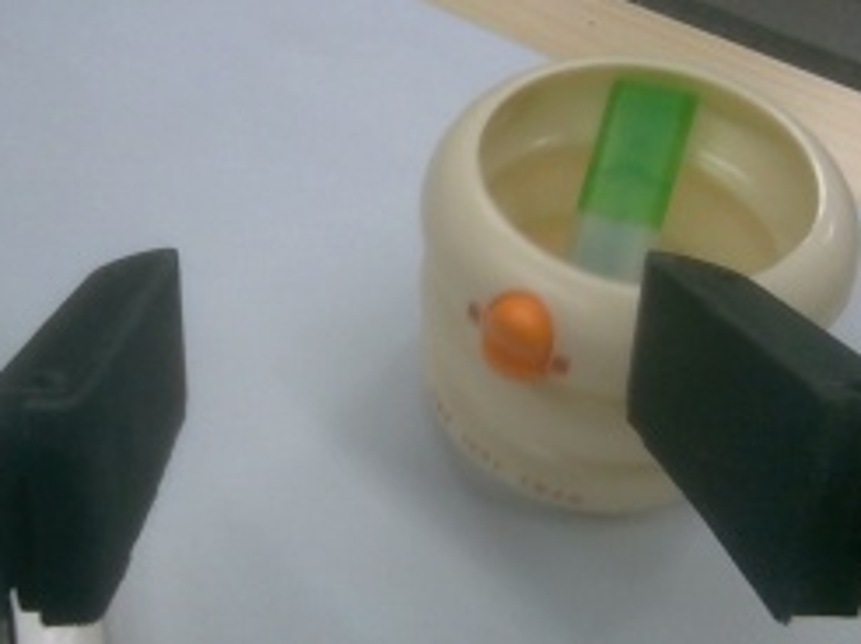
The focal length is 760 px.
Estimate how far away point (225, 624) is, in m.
0.213
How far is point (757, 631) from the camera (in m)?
0.202
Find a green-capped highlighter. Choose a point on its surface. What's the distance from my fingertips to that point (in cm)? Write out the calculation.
Where the fingertips would meet: at (398, 307), depth ≈ 11.2 cm
Green-capped highlighter: at (631, 180), depth ≈ 20.5 cm
Ahead = object depth − fingertip depth = 20.5 − 11.2 = 9.3 cm
Right of the fingertips ≈ 7.1 cm
Down from the fingertips ≈ -2.7 cm
Straight-line distance = √(ahead² + right² + down²) = √(9.3² + 7.1² + (-2.7)²) = 12.0 cm
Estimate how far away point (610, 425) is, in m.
0.180
